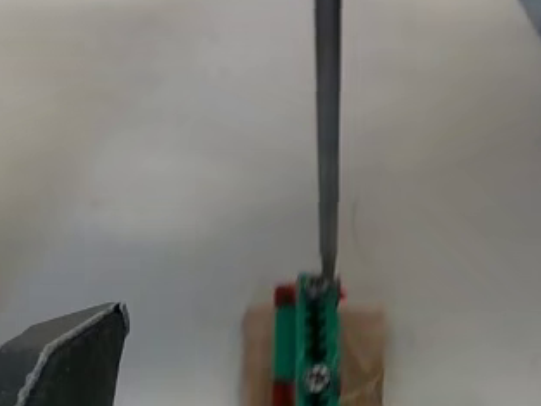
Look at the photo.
**Question:** What's the distance to point <270, 403> from the camera position?
(A) 8 cm
(B) 13 cm
(C) 22 cm
**Answer:** (B) 13 cm

**Question:** Of point <320, 313> and point <82, 339>, which has the smaller depth?
(A) point <320, 313>
(B) point <82, 339>
**Answer:** (B) point <82, 339>

**Question:** How much more distant from the viewpoint is point <76, 73> than point <6, 308>?
(A) 3 cm
(B) 11 cm
(C) 6 cm
**Answer:** (C) 6 cm

**Question:** From the camera, how far is point <330, 272>?
(A) 14 cm
(B) 31 cm
(C) 7 cm
(D) 3 cm
**Answer:** (A) 14 cm

**Question:** How far are point <159, 173> and point <320, 313> from each other?
(A) 2 cm
(B) 3 cm
(C) 7 cm
**Answer:** (C) 7 cm

**Question:** In this photo, does point <159, 173> lie less than 10 cm from the point the shot was taken from?
(A) Yes
(B) No
**Answer:** (B) No

